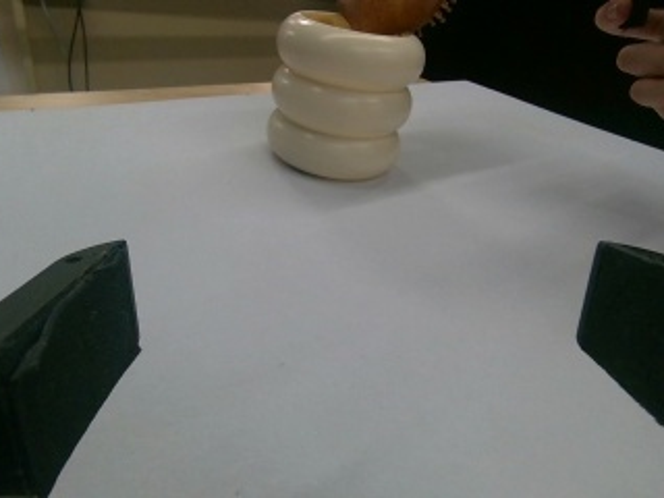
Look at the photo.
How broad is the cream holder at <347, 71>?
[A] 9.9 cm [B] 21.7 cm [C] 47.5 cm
A
